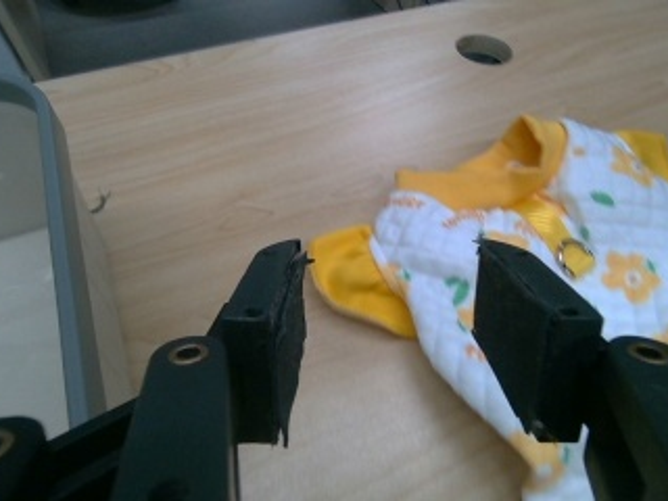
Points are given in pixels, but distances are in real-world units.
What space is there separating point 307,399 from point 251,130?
0.608 feet

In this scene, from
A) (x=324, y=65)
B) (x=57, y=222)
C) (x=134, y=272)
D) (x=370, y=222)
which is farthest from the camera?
(x=324, y=65)

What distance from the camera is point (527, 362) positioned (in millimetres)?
77

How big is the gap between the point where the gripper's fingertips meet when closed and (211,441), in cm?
6.8

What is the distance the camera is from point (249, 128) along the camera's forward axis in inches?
12.05

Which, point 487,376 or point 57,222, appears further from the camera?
point 487,376

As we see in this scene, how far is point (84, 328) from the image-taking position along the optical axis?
125mm

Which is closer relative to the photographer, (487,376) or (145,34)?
(487,376)

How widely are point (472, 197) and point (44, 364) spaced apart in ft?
0.741

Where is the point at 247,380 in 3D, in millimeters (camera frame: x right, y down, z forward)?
(-14, 22, 75)

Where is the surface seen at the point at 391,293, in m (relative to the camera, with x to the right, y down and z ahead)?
(0.028, 0.021, 0.223)

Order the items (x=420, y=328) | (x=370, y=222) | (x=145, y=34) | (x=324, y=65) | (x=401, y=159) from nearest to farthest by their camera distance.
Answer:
(x=420, y=328) < (x=370, y=222) < (x=401, y=159) < (x=324, y=65) < (x=145, y=34)

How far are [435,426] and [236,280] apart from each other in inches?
4.67

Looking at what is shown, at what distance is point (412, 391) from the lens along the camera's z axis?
20.3 cm

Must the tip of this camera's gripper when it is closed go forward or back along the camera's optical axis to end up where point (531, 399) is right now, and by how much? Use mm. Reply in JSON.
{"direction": "back", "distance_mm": 36}

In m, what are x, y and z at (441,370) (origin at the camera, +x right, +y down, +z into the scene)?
(0.046, 0.052, 0.194)

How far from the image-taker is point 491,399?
17.8 cm

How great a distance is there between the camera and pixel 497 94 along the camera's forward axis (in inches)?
13.47

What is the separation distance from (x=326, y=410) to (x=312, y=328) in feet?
0.130

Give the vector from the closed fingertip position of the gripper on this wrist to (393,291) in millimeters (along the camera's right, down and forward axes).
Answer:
(17, 14, 110)

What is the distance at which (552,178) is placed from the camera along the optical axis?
9.92 inches

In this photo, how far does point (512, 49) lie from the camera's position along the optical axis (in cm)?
38.4

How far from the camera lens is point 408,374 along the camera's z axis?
0.682 feet

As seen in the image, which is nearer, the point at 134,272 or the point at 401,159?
the point at 134,272

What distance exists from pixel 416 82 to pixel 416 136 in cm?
6.6

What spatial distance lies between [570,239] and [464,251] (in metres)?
0.065

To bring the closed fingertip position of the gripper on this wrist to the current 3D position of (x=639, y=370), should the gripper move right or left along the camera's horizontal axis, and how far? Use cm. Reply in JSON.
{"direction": "right", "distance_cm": 3.0}
